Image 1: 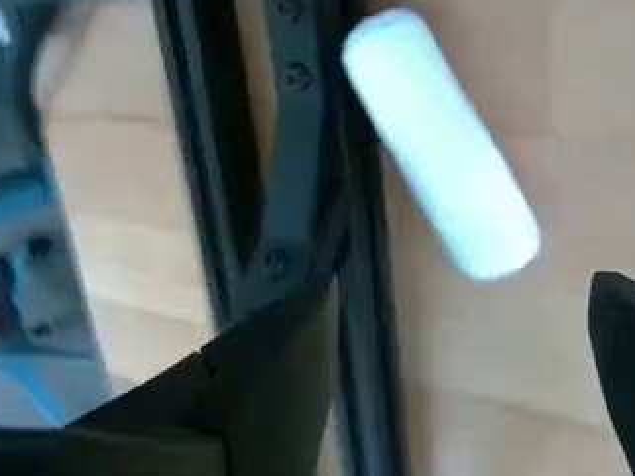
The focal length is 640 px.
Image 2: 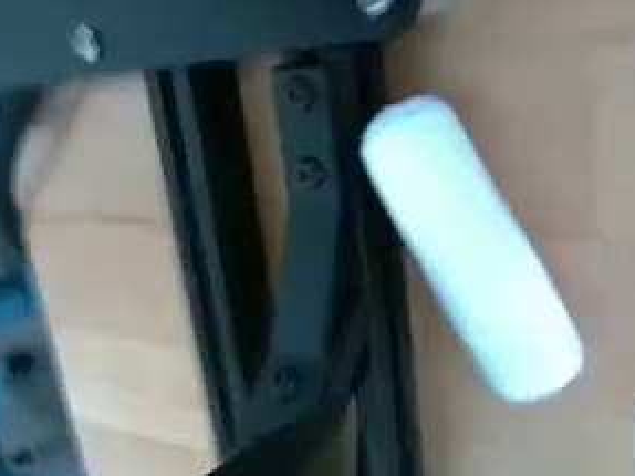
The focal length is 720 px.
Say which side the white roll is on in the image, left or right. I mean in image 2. right
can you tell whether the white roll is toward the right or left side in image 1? right
